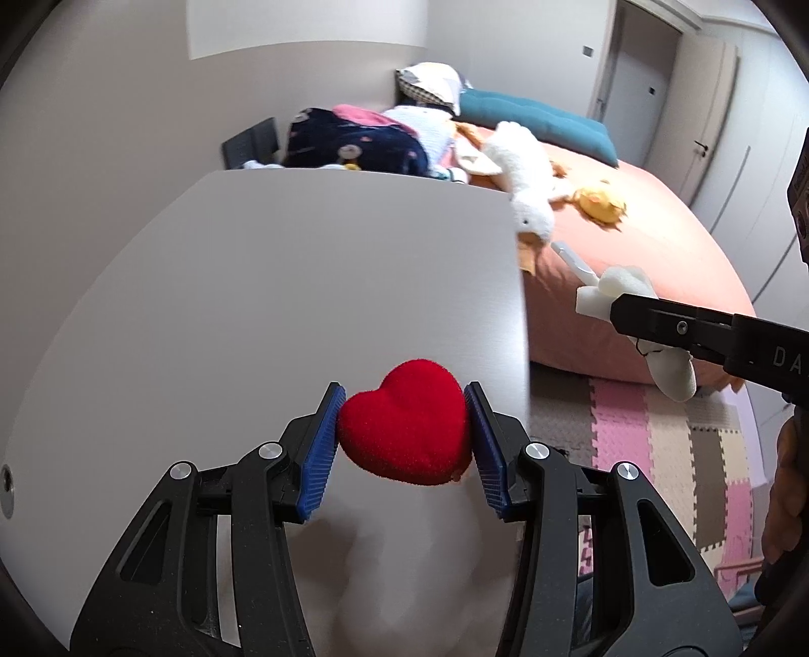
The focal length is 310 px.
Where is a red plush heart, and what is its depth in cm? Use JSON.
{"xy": [405, 429], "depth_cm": 9.3}
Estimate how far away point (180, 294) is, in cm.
23.7
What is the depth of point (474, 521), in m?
0.14
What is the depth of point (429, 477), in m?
0.09
